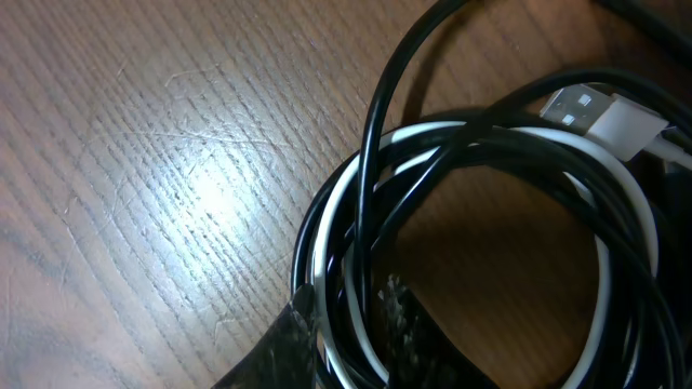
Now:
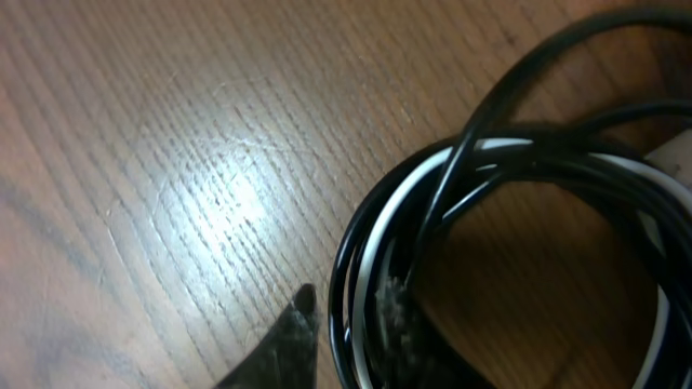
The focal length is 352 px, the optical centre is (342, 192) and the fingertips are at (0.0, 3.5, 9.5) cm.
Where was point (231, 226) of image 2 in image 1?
[193, 220]
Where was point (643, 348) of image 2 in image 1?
[590, 309]
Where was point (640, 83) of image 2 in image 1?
[580, 50]
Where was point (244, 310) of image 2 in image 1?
[212, 303]
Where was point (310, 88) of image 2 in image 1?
[264, 75]
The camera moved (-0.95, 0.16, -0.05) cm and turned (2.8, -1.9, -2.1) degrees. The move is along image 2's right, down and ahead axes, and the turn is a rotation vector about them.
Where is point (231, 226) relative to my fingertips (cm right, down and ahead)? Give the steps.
Match in image 1: (193, 220)
Lens distortion: small
Corrected for the turn = (193, 220) rotated by (-2.8, 1.9, 2.1) degrees = (205, 232)
Disparity in x = 205 - 231 = -26 px
Pixels from centre = 205 - 342 = -137 px
Depth = (focal length · move right - pixels from centre · move ahead) / disparity = (352 · (-0.95) - (-137) · (-0.05)) / (-26) = (-334.4 - 6.85) / (-26) = -341.25 / (-26) = 13.1 cm
Right of the camera = (x - centre x) · depth / focal length = (231 - 342) · 13.1 / 352 = -4.1 cm
Down from the camera = (y - centre y) · depth / focal length = (226 - 192) · 13.1 / 352 = 1.3 cm
From the fingertips = (right, down, depth) - fingertips = (-4.1, 1.3, 13.1) - (0.0, 3.5, 9.5) = (-4.1, -2.2, 3.6) cm
Would closing now pinch that exact spot? no
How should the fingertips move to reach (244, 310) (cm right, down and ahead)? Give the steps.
Match in image 1: (212, 303)
Lens distortion: small
Corrected for the turn = (212, 303) rotated by (-2.8, 1.9, 2.1) degrees = (219, 316)
Disparity in x = 219 - 244 = -25 px
Pixels from centre = 219 - 342 = -123 px
Depth = (focal length · move right - pixels from centre · move ahead) / disparity = (352 · (-0.95) - (-123) · (-0.05)) / (-25) = (-334.4 - 6.15) / (-25) = -340.55 / (-25) = 13.6 cm
Right of the camera = (x - centre x) · depth / focal length = (244 - 342) · 13.6 / 352 = -3.8 cm
Down from the camera = (y - centre y) · depth / focal length = (310 - 192) · 13.6 / 352 = 4.6 cm
From the fingertips = (right, down, depth) - fingertips = (-3.8, 4.6, 13.6) - (0.0, 3.5, 9.5) = (-3.8, 1.1, 4.1) cm
Would closing now pinch that exact spot? no
